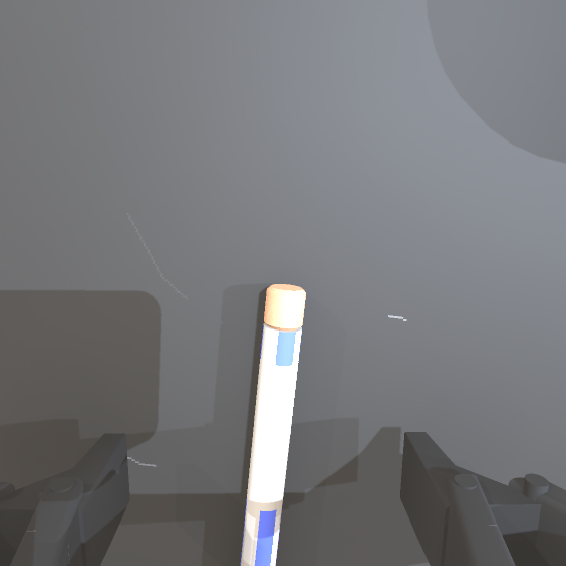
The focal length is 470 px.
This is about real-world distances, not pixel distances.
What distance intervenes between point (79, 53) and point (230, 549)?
143mm

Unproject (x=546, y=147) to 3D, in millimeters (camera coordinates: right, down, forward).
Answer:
(69, -35, 121)

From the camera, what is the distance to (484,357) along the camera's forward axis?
0.13 m

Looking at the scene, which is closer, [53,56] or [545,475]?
[53,56]

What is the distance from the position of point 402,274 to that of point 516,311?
0.03 metres

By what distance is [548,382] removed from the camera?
13.4 cm

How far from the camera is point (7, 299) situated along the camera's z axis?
12.5cm

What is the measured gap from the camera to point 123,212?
0.398ft

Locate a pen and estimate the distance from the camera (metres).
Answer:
(272,422), 0.122 metres

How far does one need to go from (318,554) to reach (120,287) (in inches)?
3.92

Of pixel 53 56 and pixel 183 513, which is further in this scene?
pixel 183 513

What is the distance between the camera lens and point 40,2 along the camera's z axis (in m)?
0.11

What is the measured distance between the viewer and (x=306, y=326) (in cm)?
12.8

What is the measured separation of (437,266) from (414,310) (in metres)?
0.01

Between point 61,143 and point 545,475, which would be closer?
point 61,143

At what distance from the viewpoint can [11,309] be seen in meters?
0.12

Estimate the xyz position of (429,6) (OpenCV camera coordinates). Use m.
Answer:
(0.036, -0.068, 0.114)

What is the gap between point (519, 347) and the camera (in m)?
0.13
